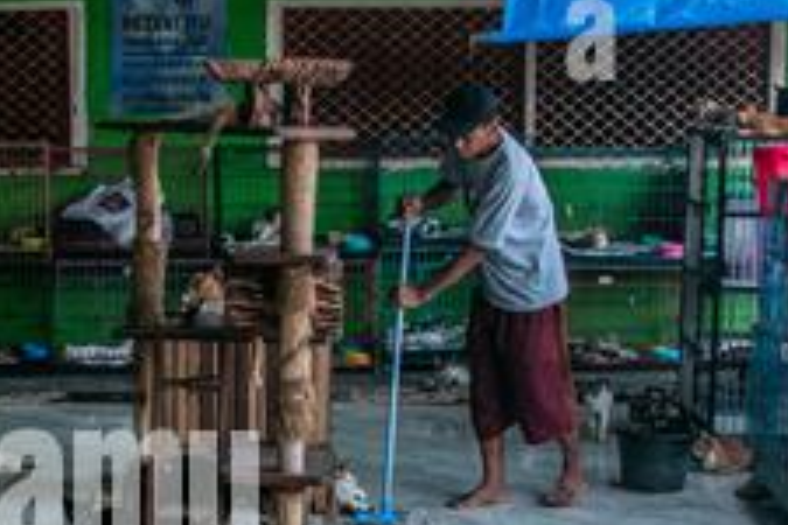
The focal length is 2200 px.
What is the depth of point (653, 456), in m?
9.848
